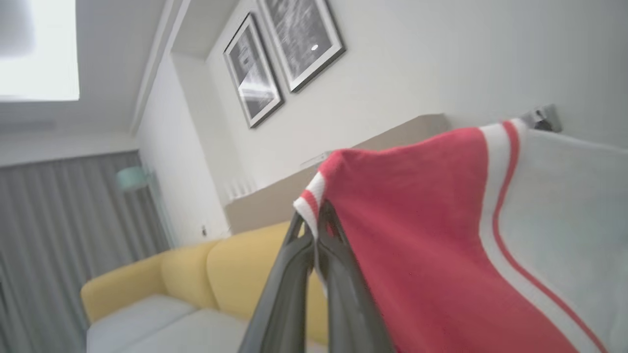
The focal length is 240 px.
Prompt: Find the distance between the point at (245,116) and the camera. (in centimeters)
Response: Approximately 178.7 cm

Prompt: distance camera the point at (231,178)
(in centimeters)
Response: Approximately 183.7 cm

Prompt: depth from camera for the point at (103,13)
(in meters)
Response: Approximately 1.563 m

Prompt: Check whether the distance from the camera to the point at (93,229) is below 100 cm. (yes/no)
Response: No

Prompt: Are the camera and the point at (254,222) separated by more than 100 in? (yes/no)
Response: No

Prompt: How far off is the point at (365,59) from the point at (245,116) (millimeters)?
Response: Approximately 1029 mm

